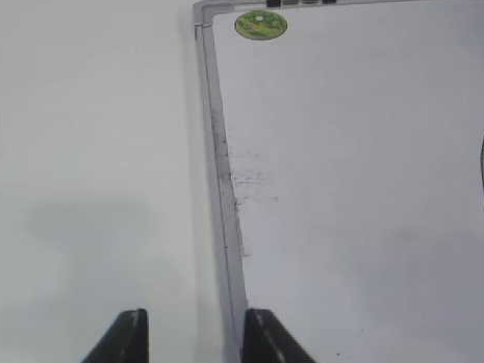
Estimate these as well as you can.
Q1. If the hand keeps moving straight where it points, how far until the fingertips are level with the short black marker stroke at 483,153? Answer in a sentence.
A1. Along the gripper's pointing direction, the short black marker stroke at 483,153 lies ahead of the fingertips by 12.1 in.

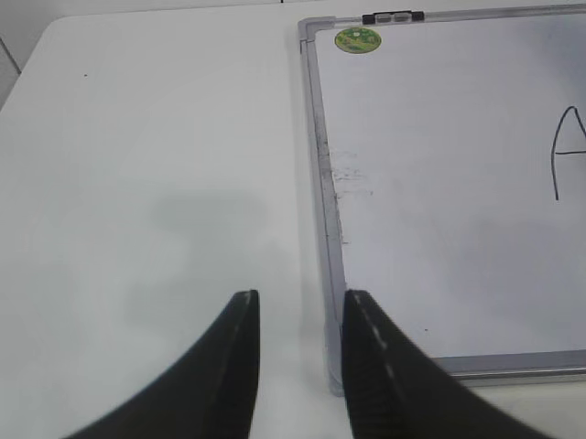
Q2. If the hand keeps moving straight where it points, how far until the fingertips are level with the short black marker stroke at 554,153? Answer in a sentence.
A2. Along the gripper's pointing direction, the short black marker stroke at 554,153 lies ahead of the fingertips by 12.1 in.

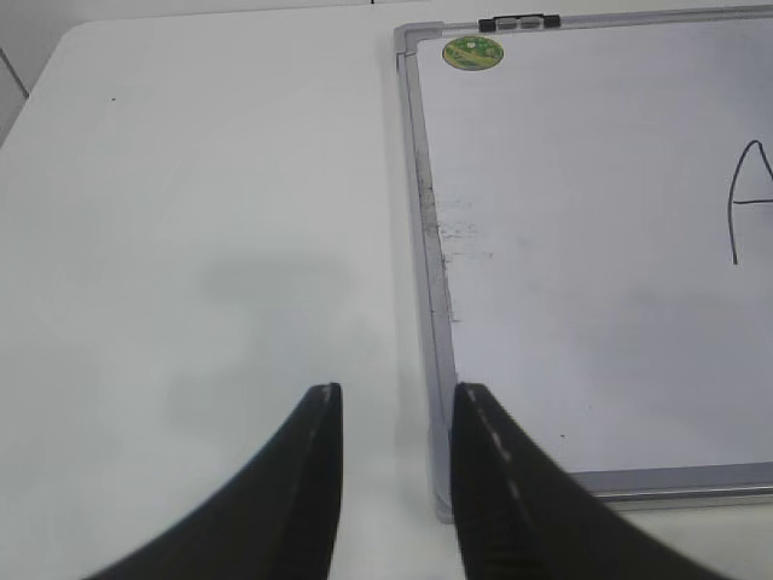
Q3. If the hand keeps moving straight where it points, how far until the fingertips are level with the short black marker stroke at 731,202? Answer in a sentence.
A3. Along the gripper's pointing direction, the short black marker stroke at 731,202 lies ahead of the fingertips by 12.1 in.

